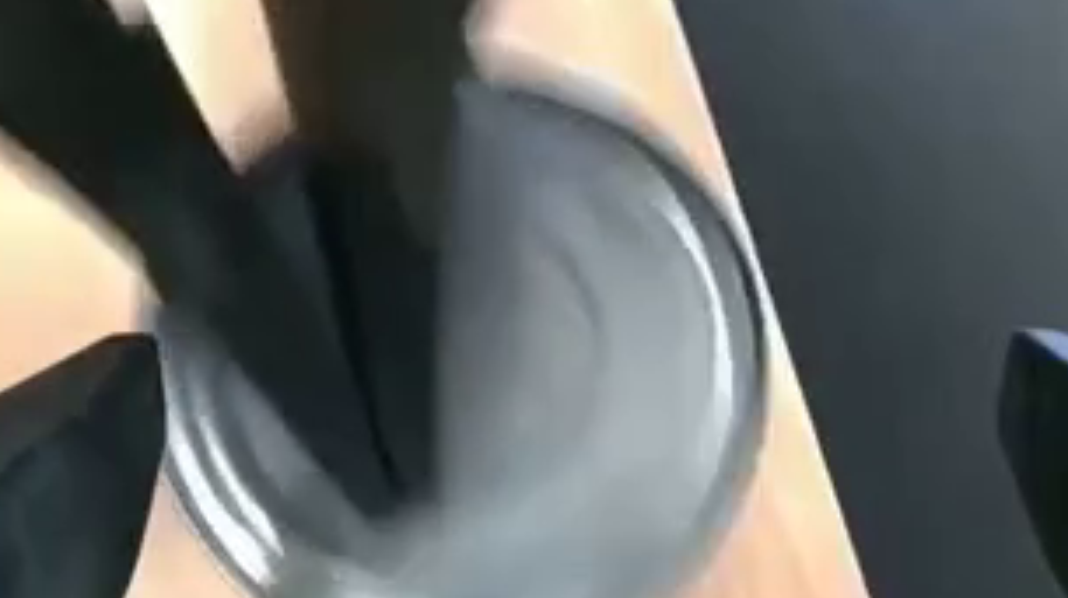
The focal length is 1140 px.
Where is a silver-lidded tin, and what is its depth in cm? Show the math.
Pixel: (597, 299)
Opposite edges: (244, 583), (728, 224)
Span in pixels = sqrt((728 - 244)^2 + (583 - 224)^2) = 603 px
Real span: about 9.0 cm
Distance from the camera = focal length * real span / span in pixels = 1140 * 9.0 / 603 = 17.0 cm
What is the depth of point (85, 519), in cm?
8.8
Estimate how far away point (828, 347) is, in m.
0.38
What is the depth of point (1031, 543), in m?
0.36
